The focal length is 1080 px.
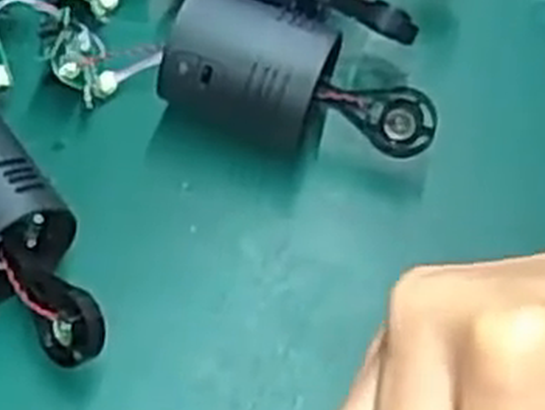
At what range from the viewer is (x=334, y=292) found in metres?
0.45

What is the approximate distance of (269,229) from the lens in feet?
1.53

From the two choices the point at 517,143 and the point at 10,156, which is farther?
the point at 517,143

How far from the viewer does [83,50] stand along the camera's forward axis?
49.6 cm

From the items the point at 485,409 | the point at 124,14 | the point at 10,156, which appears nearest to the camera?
the point at 485,409

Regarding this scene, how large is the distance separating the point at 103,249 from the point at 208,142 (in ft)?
0.23

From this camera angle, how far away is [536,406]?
18.7cm

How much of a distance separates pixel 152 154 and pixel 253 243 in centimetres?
6.2

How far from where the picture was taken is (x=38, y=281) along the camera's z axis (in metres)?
0.41

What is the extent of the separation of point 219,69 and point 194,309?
100 mm

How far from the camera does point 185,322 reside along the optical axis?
441mm

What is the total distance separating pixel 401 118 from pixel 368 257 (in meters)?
0.06

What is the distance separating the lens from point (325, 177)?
486 millimetres

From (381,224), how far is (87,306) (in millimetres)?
139

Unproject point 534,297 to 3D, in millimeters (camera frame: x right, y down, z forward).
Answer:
(47, 16, 200)

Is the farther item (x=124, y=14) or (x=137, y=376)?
(x=124, y=14)

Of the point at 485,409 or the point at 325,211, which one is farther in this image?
the point at 325,211

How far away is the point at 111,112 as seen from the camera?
492mm

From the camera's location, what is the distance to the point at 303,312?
445 mm

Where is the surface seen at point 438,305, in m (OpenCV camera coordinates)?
(0.030, 0.018, 0.205)

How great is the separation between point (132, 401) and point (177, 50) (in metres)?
0.14

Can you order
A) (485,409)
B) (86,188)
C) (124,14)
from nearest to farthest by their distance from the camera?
(485,409) < (86,188) < (124,14)

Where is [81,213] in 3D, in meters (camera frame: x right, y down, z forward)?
(-0.082, 0.004, 0.461)
